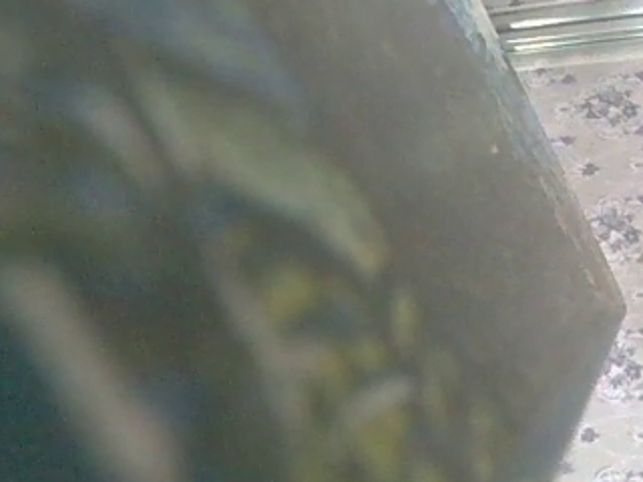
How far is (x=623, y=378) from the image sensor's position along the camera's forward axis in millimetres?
611

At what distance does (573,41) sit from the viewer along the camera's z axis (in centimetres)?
69.4

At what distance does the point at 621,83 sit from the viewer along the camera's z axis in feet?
2.265

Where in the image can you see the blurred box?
(129, 215)

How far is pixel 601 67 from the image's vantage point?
0.702m
